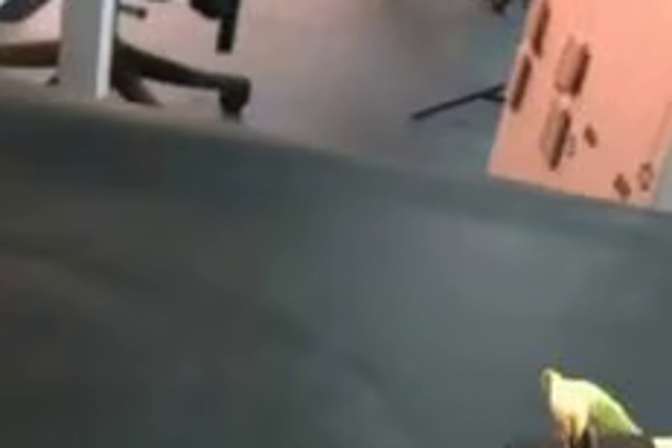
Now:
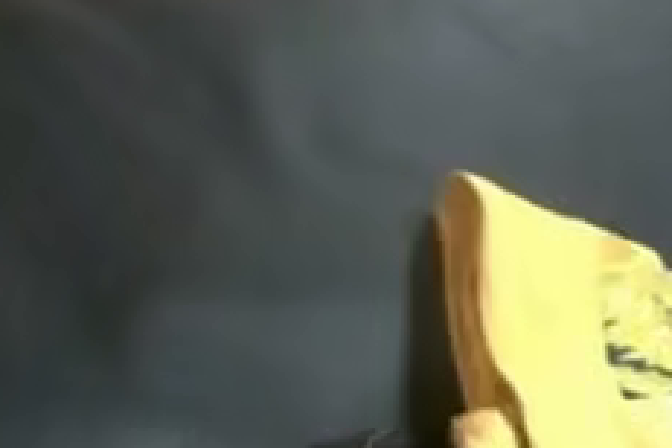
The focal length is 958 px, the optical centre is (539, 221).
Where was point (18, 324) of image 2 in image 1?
out of view
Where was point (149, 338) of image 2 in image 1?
out of view
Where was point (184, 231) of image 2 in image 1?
out of view
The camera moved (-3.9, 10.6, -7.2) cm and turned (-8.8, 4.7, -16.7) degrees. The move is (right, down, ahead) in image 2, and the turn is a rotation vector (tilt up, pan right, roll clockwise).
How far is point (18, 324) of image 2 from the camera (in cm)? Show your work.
Same point in image 1: out of view, so can't triangulate
Depth ≈ 19.8 cm
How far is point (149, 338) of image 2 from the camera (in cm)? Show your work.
Same point in image 1: out of view, so can't triangulate
Depth ≈ 21.2 cm
